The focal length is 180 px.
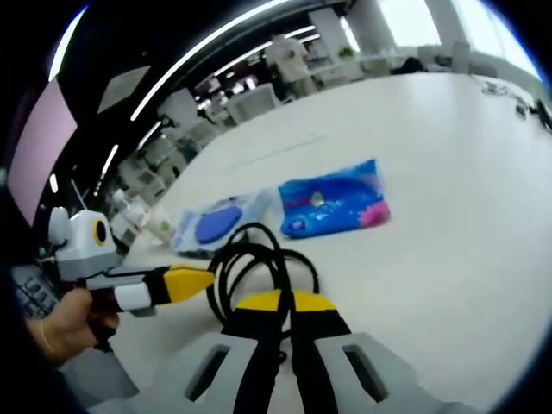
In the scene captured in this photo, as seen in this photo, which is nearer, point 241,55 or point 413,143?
point 413,143

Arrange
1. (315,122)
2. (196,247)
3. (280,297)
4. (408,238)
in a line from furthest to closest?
1. (315,122)
2. (196,247)
3. (408,238)
4. (280,297)

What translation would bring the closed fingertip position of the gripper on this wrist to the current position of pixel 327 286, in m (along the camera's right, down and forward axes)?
(0.029, 0.017, 0.031)

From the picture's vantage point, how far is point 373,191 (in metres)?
0.193

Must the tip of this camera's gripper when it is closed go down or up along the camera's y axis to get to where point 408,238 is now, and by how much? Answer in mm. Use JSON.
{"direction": "up", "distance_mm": 27}

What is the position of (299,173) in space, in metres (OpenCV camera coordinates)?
(0.026, -0.063, 0.313)

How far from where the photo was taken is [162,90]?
3407 mm

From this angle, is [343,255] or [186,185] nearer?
[343,255]

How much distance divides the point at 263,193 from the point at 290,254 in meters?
0.131

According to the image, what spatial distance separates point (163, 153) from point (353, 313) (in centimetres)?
564.1

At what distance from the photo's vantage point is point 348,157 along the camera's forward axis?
0.284 metres

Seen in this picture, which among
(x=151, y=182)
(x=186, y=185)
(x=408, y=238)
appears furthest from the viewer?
(x=151, y=182)

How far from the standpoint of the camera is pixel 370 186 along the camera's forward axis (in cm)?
19.5

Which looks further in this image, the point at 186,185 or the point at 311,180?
the point at 186,185

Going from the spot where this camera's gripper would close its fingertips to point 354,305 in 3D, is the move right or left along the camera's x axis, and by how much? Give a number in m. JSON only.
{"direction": "right", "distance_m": 0.048}

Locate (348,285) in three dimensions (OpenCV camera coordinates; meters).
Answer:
(0.058, 0.069, 0.150)

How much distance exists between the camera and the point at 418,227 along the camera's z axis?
0.150 meters

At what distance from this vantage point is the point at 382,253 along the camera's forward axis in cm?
15.5

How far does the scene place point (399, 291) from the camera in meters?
0.122

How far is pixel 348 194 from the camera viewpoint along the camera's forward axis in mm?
210

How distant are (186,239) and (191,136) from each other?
3069 millimetres

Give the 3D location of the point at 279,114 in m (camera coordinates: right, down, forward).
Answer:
(-0.021, -0.421, 0.725)

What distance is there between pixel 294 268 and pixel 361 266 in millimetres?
70

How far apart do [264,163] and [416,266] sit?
362 mm

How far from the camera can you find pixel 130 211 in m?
0.320

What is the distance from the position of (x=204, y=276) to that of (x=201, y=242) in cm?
15.2

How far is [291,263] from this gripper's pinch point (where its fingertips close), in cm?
6.4
